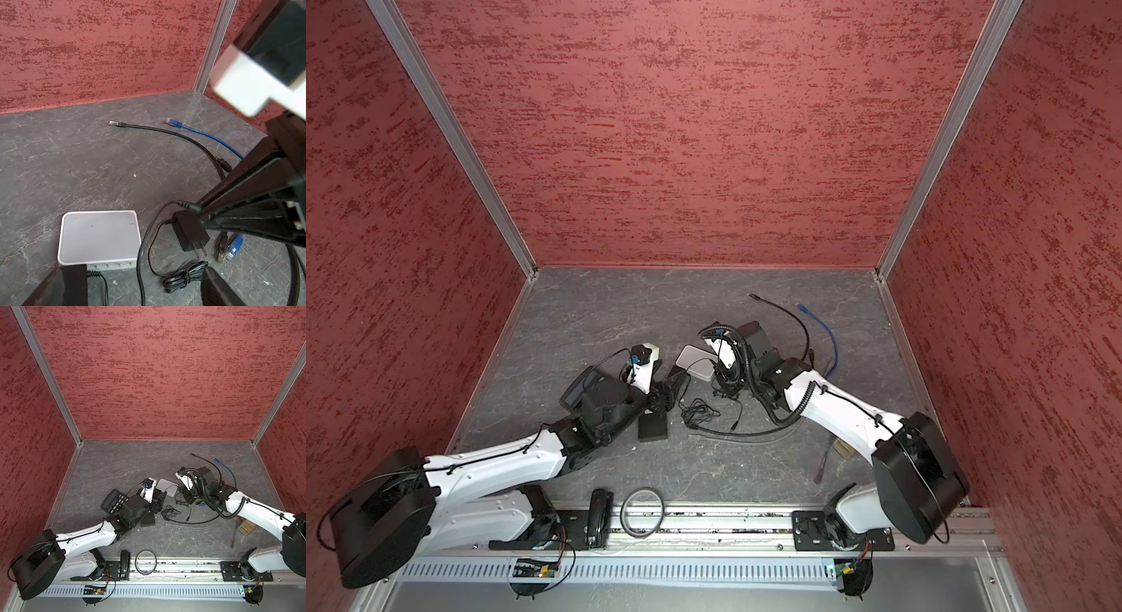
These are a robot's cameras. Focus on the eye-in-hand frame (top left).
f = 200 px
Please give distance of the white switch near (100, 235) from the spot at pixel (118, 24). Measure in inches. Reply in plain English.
The actual distance between the white switch near (100, 235) and the spot at pixel (118, 24) is close to 19.0 in.

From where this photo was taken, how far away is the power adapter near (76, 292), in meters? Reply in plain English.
In this image, the depth of the power adapter near (76, 292) is roughly 0.199 m.

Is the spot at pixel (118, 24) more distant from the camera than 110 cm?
No

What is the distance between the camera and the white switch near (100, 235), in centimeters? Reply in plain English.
In this image, the depth of the white switch near (100, 235) is roughly 25.7 cm.

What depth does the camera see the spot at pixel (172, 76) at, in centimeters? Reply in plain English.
The spot at pixel (172, 76) is at a depth of 73.7 cm.

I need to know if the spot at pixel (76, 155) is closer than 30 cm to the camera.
No

